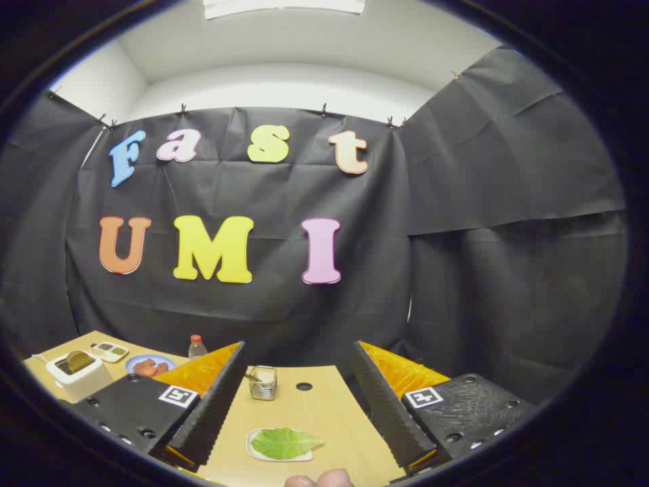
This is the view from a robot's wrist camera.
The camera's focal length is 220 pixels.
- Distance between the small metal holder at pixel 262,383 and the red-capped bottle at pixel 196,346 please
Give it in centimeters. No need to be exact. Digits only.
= 23
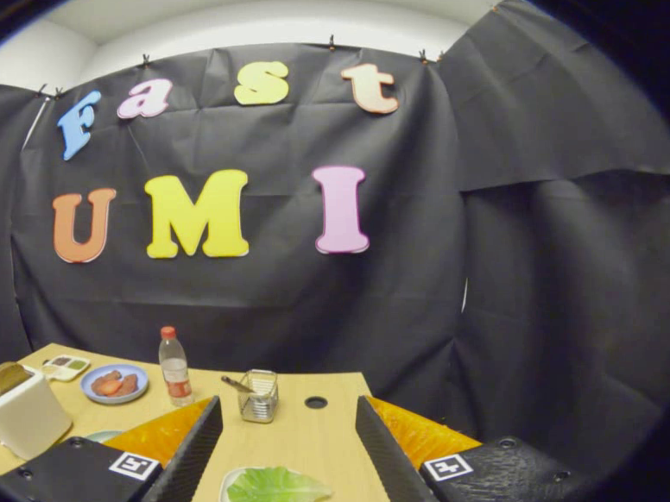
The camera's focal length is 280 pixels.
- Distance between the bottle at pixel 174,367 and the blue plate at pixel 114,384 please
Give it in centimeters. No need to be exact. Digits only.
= 25
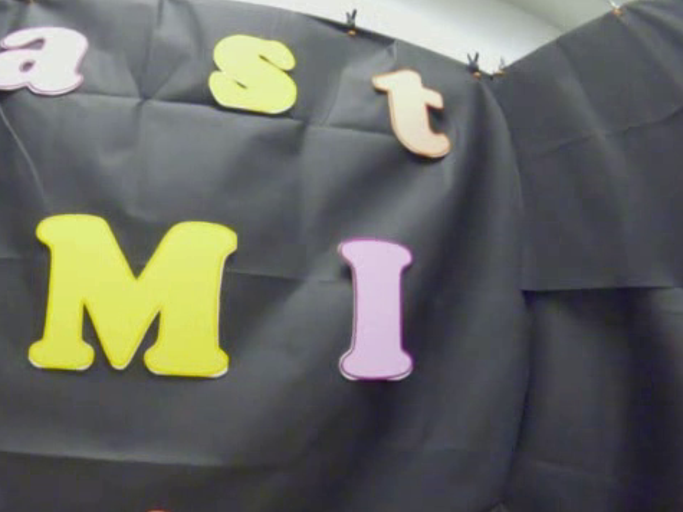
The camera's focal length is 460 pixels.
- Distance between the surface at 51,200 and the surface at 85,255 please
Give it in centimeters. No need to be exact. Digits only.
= 14
